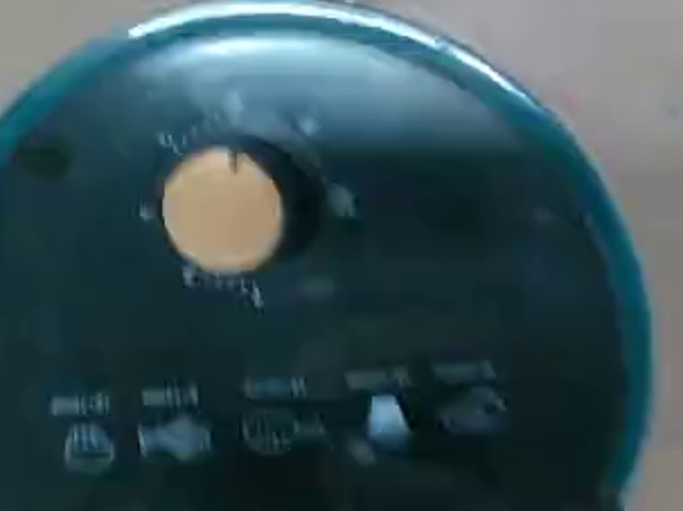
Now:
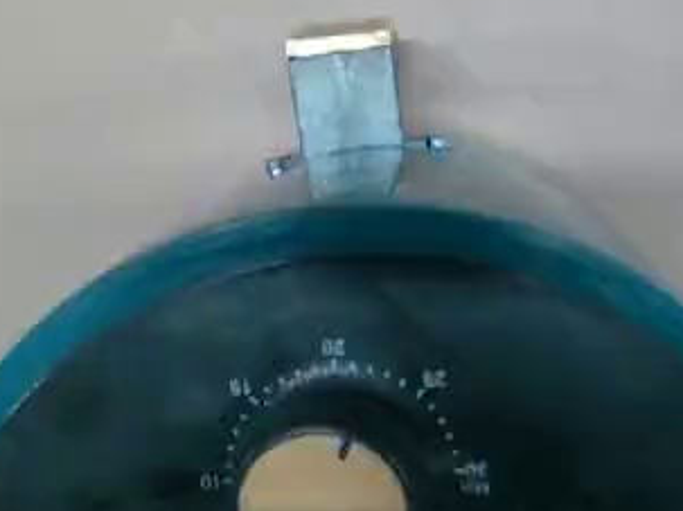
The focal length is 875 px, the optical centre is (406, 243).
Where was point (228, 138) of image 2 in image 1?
hidden
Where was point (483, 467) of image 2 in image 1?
[352, 196]
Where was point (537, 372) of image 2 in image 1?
[381, 117]
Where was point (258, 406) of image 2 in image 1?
[179, 153]
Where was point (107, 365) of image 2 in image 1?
[67, 127]
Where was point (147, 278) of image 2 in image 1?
[93, 60]
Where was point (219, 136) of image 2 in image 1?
hidden
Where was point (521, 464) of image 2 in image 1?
[374, 188]
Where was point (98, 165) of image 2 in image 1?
hidden
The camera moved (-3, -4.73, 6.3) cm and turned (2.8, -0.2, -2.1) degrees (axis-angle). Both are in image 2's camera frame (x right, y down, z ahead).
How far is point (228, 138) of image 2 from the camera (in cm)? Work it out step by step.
In image 1: hidden, so can't triangulate
Depth ~ 43.2 cm
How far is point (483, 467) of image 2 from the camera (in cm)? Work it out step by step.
In image 1: (352, 196)
Lens distortion: small
Corrected for the turn = (352, 196) rotated by (-2.8, 0.2, 2.1) degrees = (356, 237)
Shift in y = 237 - 467 = -230 px
Pixels from centre = 237 - 243 = -6 px
Depth = (focal length * move down - pixels from centre * move ahead) / shift = (875 * (-4.73) - (-6) * 6.3) / (-230) = (-4138.75 - (-37.8)) / (-230) = -4100.95 / (-230) = 17.8 cm
